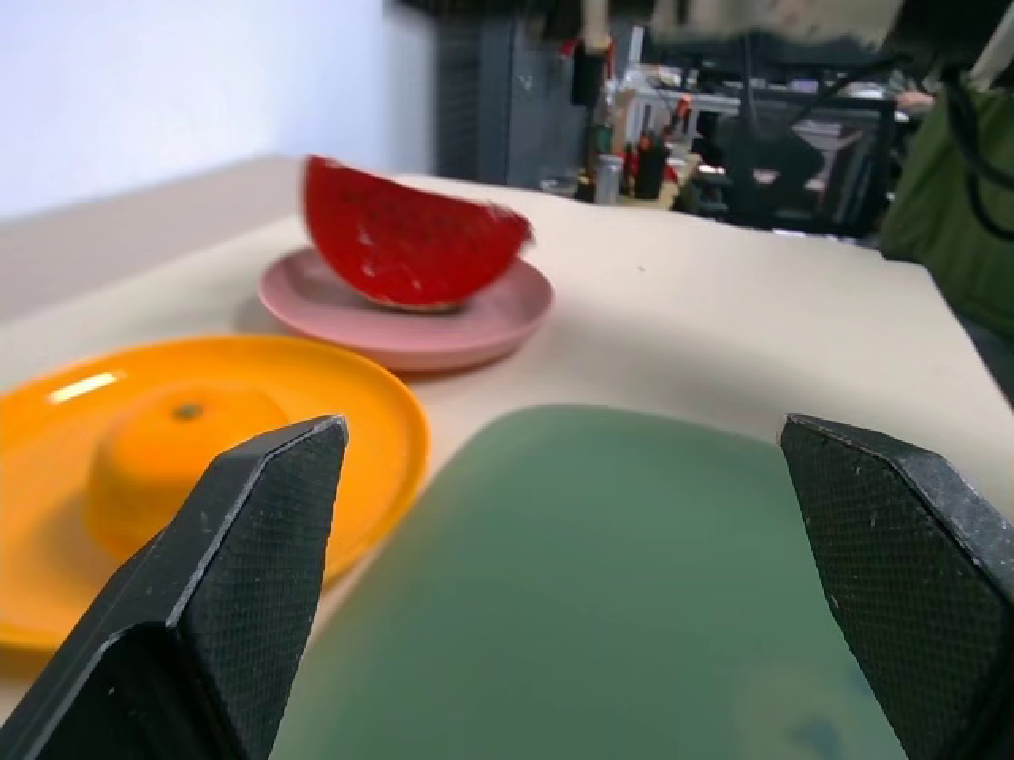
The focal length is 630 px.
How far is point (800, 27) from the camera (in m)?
0.26
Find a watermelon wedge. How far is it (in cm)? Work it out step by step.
Location: (414, 249)
Edges: (304, 217), (503, 272)
Span in pixels = sqrt((503 - 304)^2 + (272 - 217)^2) = 206 px
True span: about 13.1 cm
Distance = focal length * true span / span in pixels = 630 * 13.1 / 206 = 40.1 cm
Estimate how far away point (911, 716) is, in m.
0.07
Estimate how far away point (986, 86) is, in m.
0.24
